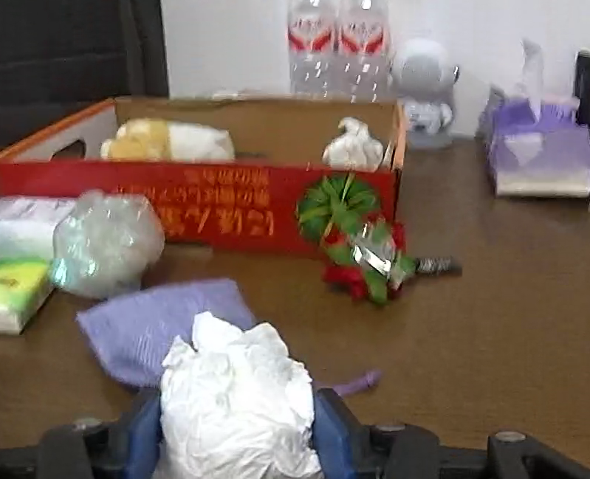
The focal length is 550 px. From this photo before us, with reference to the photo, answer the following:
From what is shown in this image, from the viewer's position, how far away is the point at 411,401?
266 mm

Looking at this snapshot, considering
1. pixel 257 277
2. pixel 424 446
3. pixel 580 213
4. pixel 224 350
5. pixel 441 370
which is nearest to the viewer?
pixel 424 446

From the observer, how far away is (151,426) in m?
0.112

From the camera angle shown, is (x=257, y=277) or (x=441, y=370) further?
(x=257, y=277)

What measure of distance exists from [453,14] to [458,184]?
0.267 meters

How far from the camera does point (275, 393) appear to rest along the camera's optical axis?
128mm

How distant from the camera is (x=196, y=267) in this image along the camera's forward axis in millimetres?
389

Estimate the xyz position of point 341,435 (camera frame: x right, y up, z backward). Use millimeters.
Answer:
(10, -38, -103)

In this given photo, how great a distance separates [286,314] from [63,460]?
26.3cm

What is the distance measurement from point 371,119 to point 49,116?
0.423m

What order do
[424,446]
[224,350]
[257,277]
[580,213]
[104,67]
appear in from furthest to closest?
1. [104,67]
2. [580,213]
3. [257,277]
4. [224,350]
5. [424,446]

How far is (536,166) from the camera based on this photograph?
0.491 m

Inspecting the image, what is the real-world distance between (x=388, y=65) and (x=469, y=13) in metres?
0.139

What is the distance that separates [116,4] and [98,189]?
1.061ft

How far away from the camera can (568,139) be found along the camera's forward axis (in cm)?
46.8

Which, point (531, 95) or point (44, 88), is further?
point (44, 88)

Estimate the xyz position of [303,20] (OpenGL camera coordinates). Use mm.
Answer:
(15, 272, -645)

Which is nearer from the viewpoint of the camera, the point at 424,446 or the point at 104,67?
the point at 424,446

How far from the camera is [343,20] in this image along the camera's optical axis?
0.641 metres

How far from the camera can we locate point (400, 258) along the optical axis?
348 millimetres

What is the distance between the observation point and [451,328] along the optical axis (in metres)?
0.324

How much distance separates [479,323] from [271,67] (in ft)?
1.696

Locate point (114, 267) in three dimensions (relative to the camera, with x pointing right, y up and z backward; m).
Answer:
(-0.113, -0.017, -0.330)
